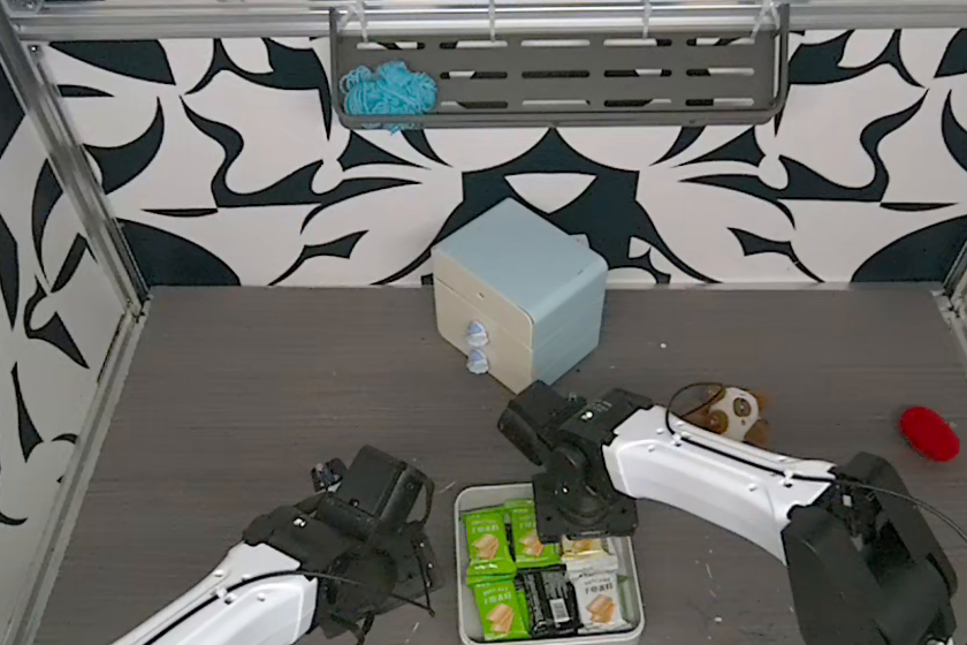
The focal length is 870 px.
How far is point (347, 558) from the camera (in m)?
0.609
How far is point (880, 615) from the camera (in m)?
0.550
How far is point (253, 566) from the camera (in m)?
0.576
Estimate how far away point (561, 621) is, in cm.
88.8
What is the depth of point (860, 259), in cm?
123.2
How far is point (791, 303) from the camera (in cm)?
124.5
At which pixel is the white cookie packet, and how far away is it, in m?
(593, 582), 0.915 m
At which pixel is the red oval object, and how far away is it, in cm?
(934, 434), 107.2 cm
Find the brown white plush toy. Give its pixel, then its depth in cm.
(737, 412), 105.0 cm
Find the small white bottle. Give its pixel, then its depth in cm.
(479, 334), 106.2 cm
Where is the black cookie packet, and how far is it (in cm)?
(548, 596), 90.4 cm
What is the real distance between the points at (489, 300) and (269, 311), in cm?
39.4
